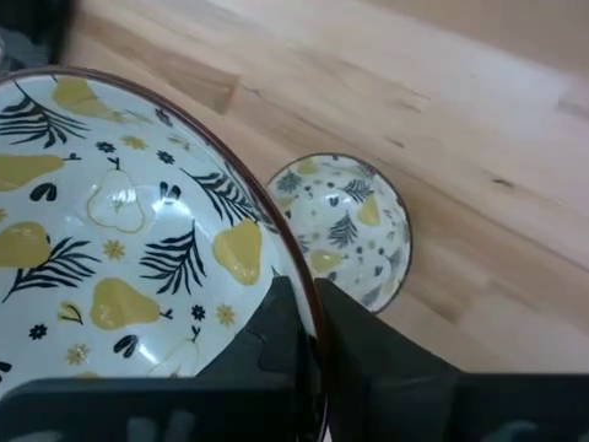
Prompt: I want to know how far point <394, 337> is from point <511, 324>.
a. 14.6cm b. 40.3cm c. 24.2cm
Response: c. 24.2cm

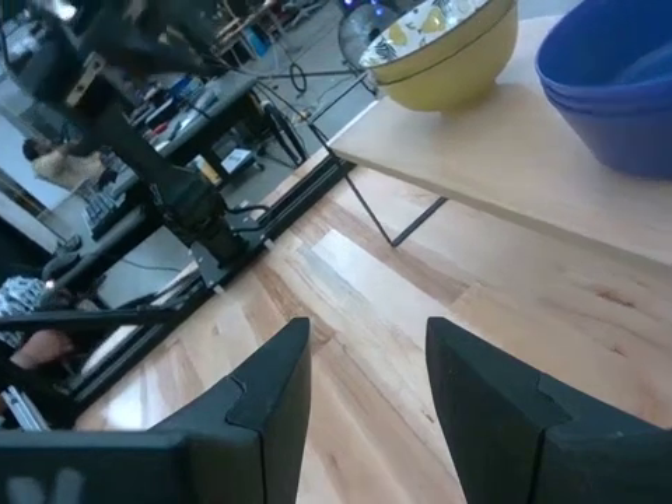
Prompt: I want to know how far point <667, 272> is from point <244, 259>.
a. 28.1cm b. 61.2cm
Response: b. 61.2cm

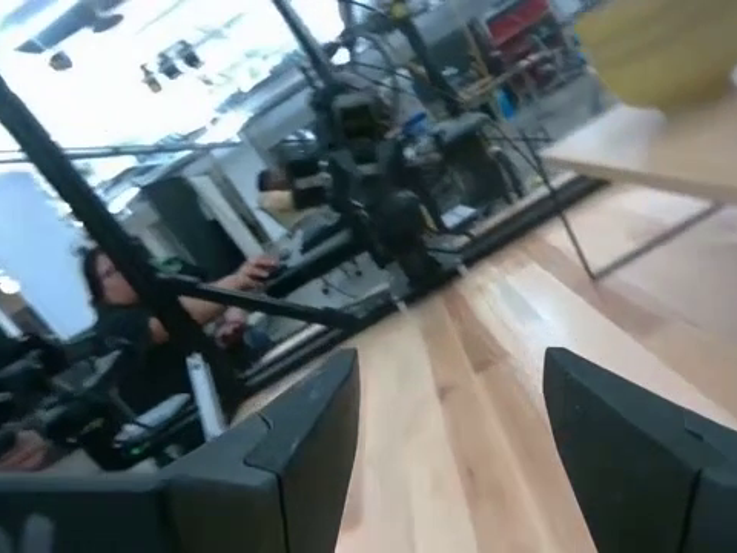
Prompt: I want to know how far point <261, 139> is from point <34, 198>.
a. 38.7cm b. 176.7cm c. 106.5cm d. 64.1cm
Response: b. 176.7cm

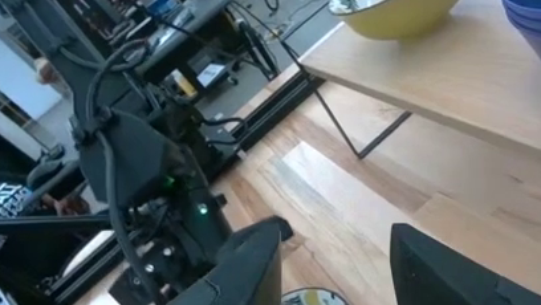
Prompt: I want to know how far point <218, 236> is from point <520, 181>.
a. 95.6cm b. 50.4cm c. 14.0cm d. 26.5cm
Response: d. 26.5cm

